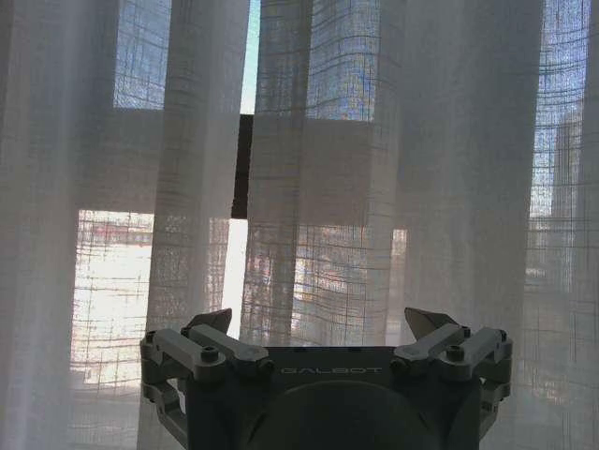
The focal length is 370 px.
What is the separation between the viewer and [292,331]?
41.2 cm

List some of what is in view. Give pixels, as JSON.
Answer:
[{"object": "dark window frame bar", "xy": [244, 170]}, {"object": "curtain fabric", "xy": [309, 187]}]
